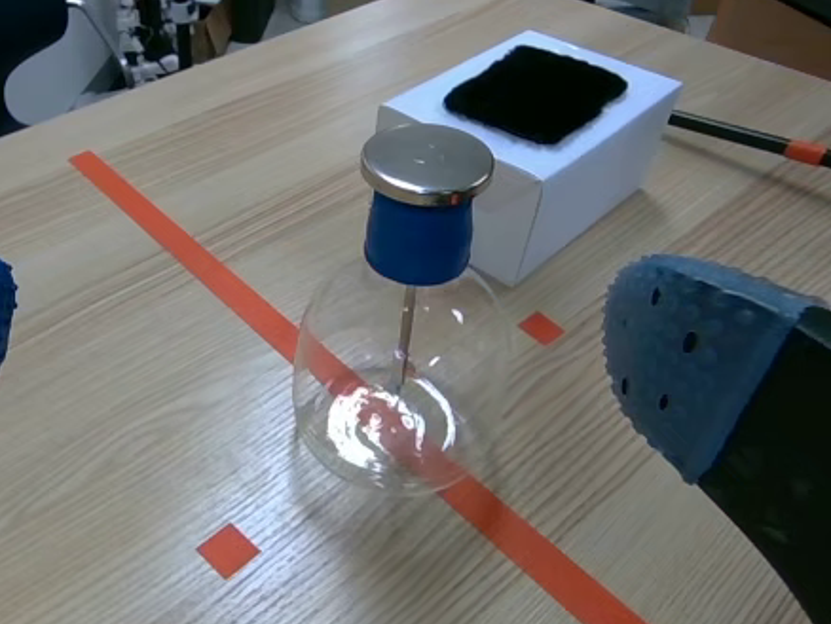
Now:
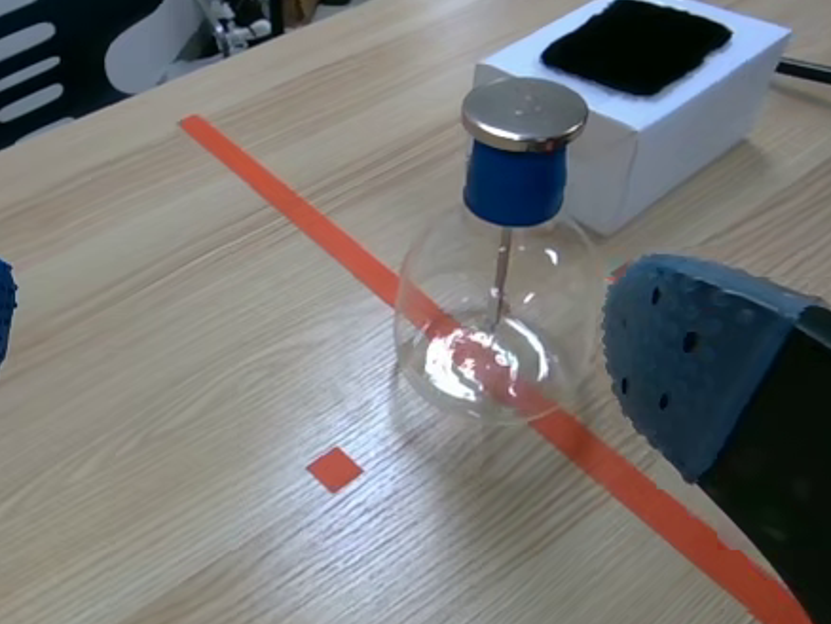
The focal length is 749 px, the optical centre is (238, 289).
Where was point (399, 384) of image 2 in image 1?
[299, 450]
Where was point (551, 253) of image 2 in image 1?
[456, 312]
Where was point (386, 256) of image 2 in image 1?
[286, 308]
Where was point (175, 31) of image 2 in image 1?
[82, 62]
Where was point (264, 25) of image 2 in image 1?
[173, 60]
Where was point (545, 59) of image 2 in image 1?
[448, 105]
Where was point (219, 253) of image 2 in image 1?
[107, 303]
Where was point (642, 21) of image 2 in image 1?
[542, 69]
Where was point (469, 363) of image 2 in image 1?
[374, 424]
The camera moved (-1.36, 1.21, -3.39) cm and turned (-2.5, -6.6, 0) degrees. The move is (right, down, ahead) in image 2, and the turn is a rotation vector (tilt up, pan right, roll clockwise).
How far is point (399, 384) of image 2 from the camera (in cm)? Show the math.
Match in image 1: (299, 450)
Lens distortion: small
Corrected for the turn = (299, 450) rotated by (2.5, 6.6, 0) degrees = (386, 418)
Disparity in y = 418 - 384 = 34 px
Pixels from centre = 418 - 289 = 129 px
Depth = (focal length * move down - pixels from centre * move ahead) / disparity = (749 * 1.21 - 129 * (-3.39)) / 34 = (906.29 - (-437.31)) / 34 = 1343.6 / 34 = 39.5 cm
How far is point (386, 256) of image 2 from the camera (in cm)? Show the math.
Match in image 1: (286, 308)
Lens distortion: small
Corrected for the turn = (286, 308) rotated by (2.5, 6.6, 0) degrees = (374, 275)
Disparity in y = 275 - 256 = 19 px
Pixels from centre = 275 - 289 = -14 px
Depth = (focal length * move down - pixels from centre * move ahead) / disparity = (749 * 1.21 - (-14) * (-3.39)) / 19 = (906.29 - 47.46) / 19 = 858.83 / 19 = 45.2 cm
